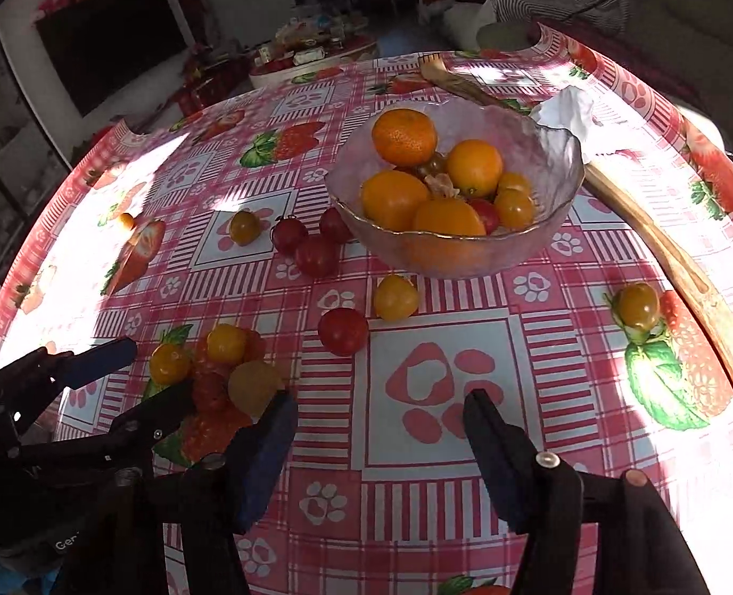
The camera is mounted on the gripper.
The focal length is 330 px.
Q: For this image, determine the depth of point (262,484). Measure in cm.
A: Along the camera's viewing axis, point (262,484) is 7.3 cm out.
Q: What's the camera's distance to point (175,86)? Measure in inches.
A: The z-distance from the camera to point (175,86) is 93.8 in.
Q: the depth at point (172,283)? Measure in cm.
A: The range from the camera to point (172,283) is 20.4 cm.
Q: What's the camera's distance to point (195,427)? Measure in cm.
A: In camera coordinates, point (195,427) has a depth of 13.8 cm.
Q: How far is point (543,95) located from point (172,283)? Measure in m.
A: The segment joining point (543,95) and point (172,283) has a length of 0.396 m.
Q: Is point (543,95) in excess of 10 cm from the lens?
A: yes
